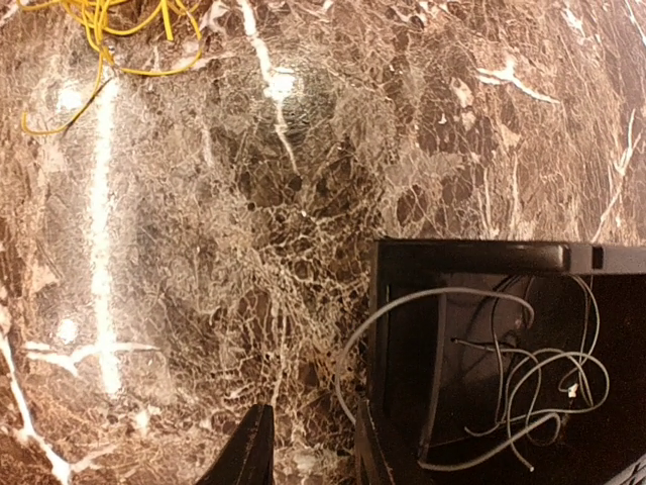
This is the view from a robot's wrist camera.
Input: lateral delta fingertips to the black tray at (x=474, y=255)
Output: 4.8 centimeters to the right
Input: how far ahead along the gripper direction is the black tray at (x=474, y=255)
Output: 2.3 centimeters
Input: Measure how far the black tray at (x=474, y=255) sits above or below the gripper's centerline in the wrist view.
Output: 4.3 centimeters up
